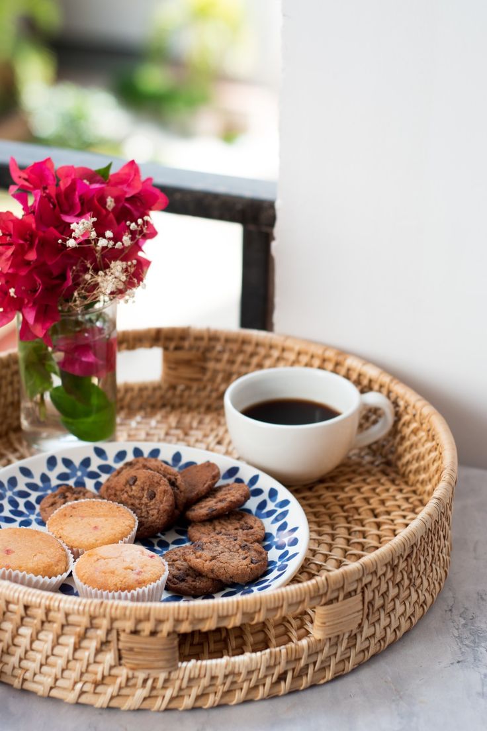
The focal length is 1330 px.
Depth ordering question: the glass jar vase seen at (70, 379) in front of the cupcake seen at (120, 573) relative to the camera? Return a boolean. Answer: false
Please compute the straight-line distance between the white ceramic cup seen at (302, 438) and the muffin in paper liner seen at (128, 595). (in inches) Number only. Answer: 7.6
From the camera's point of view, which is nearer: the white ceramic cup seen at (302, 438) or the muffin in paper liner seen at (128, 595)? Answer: muffin in paper liner
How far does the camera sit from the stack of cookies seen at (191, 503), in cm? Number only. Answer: 89.8
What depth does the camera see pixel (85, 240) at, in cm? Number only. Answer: 90.1
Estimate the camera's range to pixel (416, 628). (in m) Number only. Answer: 0.836
